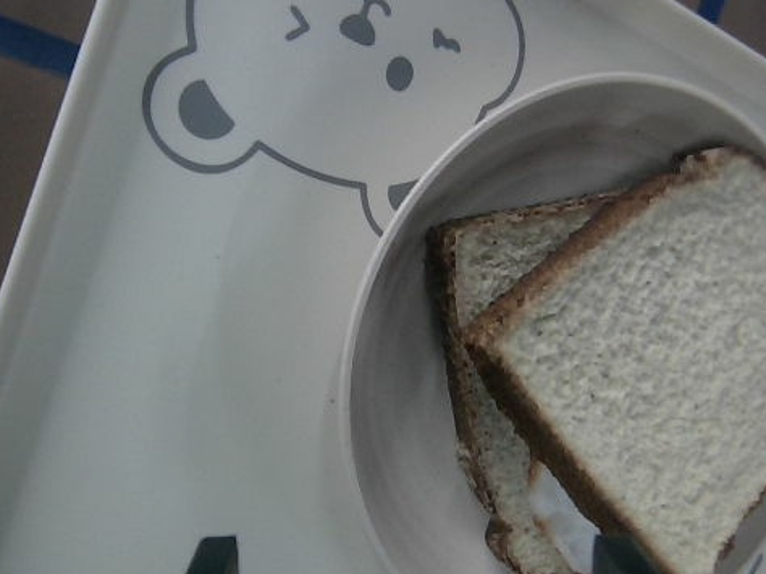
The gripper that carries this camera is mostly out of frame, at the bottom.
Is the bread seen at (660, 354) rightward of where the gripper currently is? yes
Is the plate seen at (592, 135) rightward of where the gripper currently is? yes
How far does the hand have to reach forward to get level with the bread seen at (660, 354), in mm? ~76 mm
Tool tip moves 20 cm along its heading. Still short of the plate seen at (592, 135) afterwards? no
